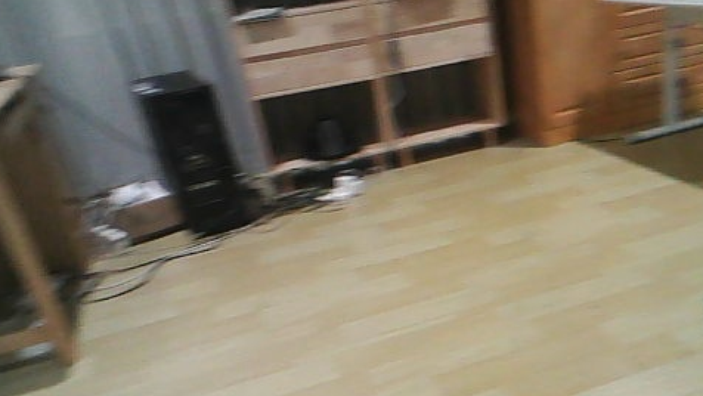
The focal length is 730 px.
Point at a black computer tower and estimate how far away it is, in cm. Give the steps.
Position in the image: (177, 102)
Opposite edges: (166, 74), (225, 230)
Span in pixels = √((225 - 166)² + (230 - 74)²) = 167 px
True span ≈ 67.6 cm
Depth = focal length · true span / span in pixels = 730 · 67.6 / 167 = 295.5 cm
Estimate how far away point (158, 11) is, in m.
3.306
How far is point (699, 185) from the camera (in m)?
2.826
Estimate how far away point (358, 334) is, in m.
2.084
